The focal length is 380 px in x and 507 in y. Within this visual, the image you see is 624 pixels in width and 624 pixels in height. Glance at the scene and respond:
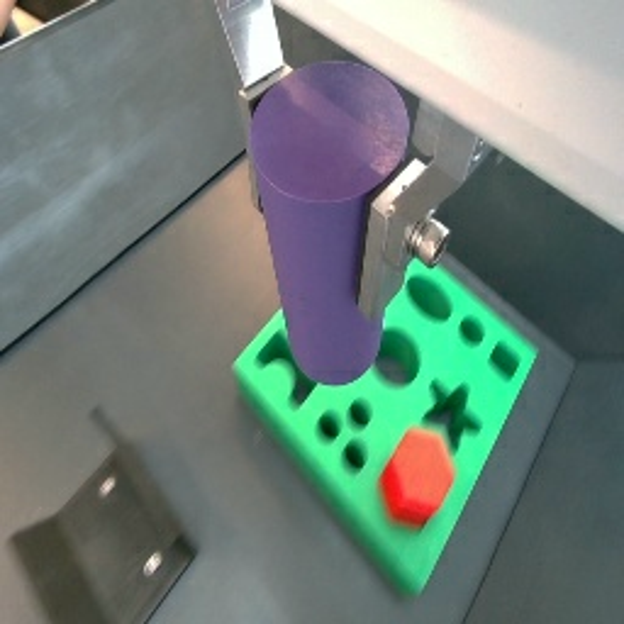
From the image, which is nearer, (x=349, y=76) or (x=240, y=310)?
(x=349, y=76)

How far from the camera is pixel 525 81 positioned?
2.53 inches

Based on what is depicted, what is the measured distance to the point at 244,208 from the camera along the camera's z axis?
1.781ft

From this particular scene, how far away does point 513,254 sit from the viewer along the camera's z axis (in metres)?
0.450

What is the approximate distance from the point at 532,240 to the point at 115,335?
491mm

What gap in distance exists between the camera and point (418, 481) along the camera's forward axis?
295 mm

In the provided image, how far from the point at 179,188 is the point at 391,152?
0.481 metres

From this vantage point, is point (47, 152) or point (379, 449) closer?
point (379, 449)

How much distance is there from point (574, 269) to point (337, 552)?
1.098ft

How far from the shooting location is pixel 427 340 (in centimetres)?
40.6

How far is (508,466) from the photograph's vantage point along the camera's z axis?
0.402 metres

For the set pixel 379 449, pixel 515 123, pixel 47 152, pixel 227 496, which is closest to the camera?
pixel 515 123

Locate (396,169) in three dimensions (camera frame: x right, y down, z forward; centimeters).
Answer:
(2.6, -3.1, 11.0)

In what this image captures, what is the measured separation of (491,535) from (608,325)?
0.216 metres

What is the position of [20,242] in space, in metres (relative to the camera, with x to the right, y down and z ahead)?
(-0.335, -0.061, 0.443)

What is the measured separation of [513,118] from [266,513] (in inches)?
14.37

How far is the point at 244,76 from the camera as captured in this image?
13.1cm

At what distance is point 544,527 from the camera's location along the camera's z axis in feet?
1.151

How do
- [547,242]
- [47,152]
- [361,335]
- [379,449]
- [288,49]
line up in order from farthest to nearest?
[288,49]
[47,152]
[547,242]
[379,449]
[361,335]

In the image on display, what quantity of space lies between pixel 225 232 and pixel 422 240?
446 millimetres

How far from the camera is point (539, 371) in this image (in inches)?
17.70

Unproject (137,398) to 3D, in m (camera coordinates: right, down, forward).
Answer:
(-0.187, 0.073, 0.423)

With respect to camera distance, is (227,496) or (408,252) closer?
(408,252)
